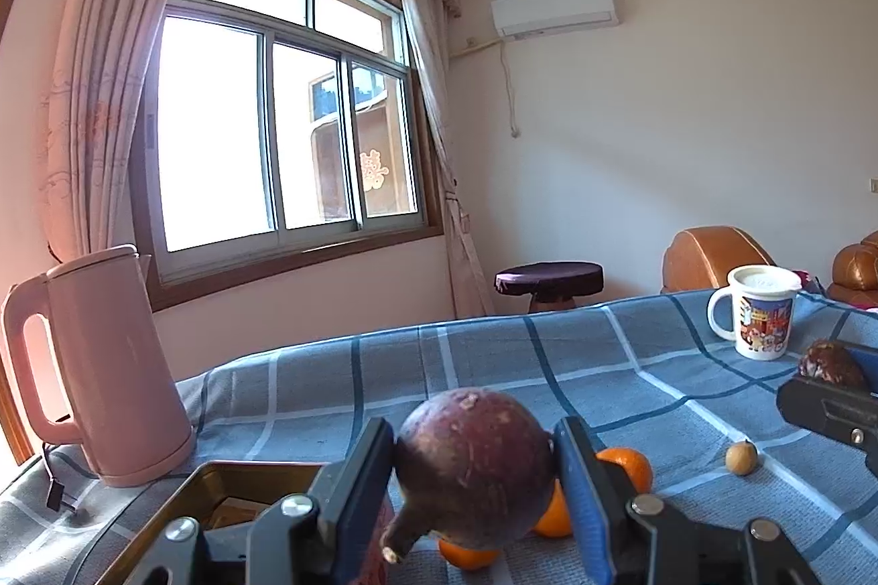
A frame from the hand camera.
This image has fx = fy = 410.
**In this photo, which edge of the mug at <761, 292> faces toward the large purple-skinned fruit at <475, 465>: right or left?
A. right
B. left**
B.

**Would you be wrong to say the pink kettle is in neither the centre nor the left of the picture?
A. no
B. yes**
B.

**When grasped by the same hand, would the large purple-skinned fruit at <475, 465> stick out less far from the fingers than the mug?
A. yes
B. no**
A.

**Held at the same distance in front of a wrist camera, which would block more of the view, the large purple-skinned fruit at <475, 465> or the mug?
A. the mug
B. the large purple-skinned fruit**
A.

**Moving the mug which way, left or right, would make it more off-centre in the picture?
A. right
B. left**
A.

**Flicking between left and right images of a stereo camera here, which would appear to jump more: the mug or the large purple-skinned fruit at <475, 465>?
A. the mug
B. the large purple-skinned fruit**
B.

